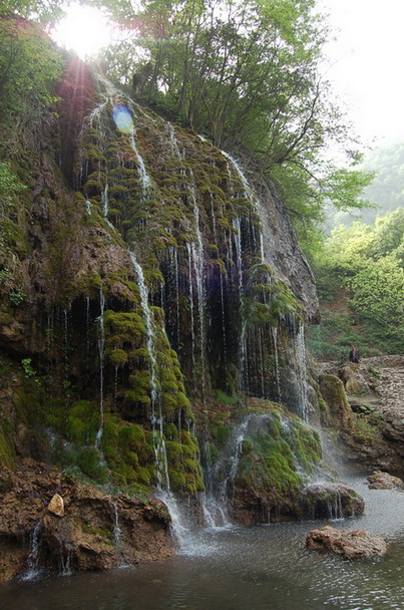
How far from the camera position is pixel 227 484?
30.6 feet

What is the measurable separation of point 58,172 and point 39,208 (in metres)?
1.93

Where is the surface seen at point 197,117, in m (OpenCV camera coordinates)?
(-0.19, -8.80, 20.38)

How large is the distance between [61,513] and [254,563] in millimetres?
2879

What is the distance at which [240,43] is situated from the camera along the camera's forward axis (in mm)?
17859

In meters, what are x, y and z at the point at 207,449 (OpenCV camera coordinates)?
(0.12, 3.35, 10.02)

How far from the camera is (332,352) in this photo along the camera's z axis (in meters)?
28.4

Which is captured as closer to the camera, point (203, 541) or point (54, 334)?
point (203, 541)

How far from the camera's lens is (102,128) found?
1358 centimetres

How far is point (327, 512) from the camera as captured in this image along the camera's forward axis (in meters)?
9.02

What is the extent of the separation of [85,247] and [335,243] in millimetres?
35524

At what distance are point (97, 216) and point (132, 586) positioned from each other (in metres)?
8.21

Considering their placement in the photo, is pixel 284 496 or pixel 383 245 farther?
pixel 383 245

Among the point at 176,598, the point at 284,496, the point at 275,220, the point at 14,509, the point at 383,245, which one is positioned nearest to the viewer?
the point at 176,598

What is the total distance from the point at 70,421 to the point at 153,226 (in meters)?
5.73

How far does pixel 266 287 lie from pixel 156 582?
8.45 m

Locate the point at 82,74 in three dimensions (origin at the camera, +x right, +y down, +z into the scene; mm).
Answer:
(-4310, -8313, 15648)

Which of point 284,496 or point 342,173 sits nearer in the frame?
point 284,496

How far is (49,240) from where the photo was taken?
1029cm

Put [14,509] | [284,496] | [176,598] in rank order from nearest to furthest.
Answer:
1. [176,598]
2. [14,509]
3. [284,496]

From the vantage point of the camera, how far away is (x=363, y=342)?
98.3 ft

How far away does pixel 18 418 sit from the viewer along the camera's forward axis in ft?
26.1

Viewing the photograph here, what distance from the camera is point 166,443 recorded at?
827 centimetres
